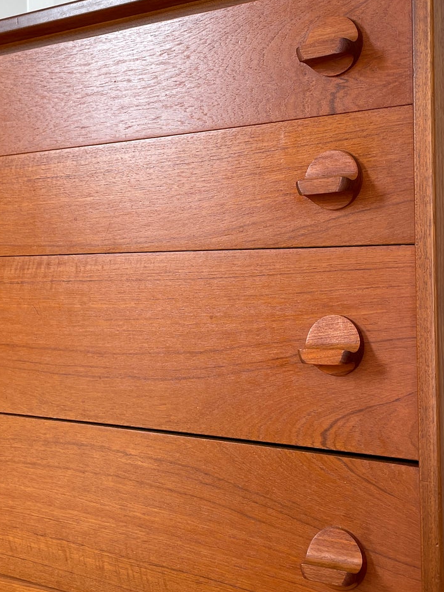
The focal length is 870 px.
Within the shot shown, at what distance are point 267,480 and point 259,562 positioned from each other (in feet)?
0.29

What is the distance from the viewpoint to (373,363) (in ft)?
2.85

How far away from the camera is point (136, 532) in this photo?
1.06 meters

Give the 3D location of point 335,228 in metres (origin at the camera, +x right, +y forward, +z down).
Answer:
(0.12, 0.90, -0.07)

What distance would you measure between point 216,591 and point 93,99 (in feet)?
2.00

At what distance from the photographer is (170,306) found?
102cm

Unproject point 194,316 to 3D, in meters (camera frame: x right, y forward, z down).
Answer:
(-0.03, 1.00, 0.02)

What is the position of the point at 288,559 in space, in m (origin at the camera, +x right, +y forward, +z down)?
(0.07, 0.94, 0.28)

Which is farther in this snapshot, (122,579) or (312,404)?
(122,579)

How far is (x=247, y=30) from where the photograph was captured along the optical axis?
0.96 m

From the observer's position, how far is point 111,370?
1085mm

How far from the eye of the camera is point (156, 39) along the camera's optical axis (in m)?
1.04

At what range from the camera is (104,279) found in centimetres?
109

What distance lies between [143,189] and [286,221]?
21 centimetres

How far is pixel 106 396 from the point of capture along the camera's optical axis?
3.58 feet

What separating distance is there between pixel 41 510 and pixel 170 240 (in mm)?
414

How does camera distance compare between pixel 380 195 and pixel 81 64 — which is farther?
pixel 81 64

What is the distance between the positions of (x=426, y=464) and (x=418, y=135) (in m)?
0.31

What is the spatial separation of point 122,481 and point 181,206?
0.34 metres

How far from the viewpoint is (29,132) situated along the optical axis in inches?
46.0

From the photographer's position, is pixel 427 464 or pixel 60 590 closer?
pixel 427 464
